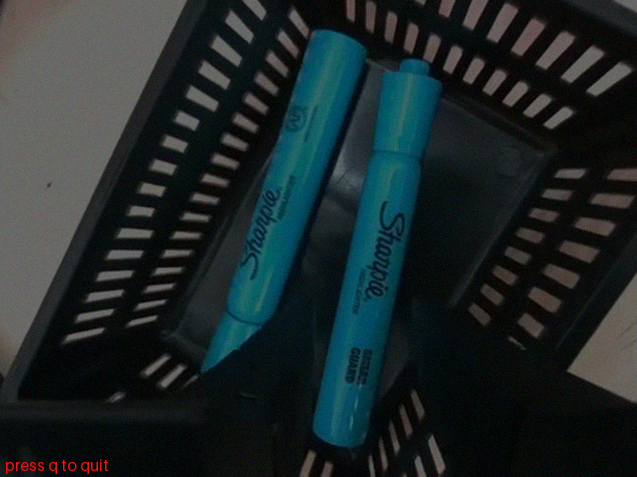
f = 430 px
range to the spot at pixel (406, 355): 147 millimeters
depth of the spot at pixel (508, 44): 107 millimeters
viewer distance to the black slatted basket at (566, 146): 130 millimeters
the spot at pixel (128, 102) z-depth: 162 millimeters
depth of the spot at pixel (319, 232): 149 millimeters
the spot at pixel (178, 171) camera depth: 123 millimeters
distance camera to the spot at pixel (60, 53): 165 millimeters
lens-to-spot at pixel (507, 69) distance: 116 millimeters
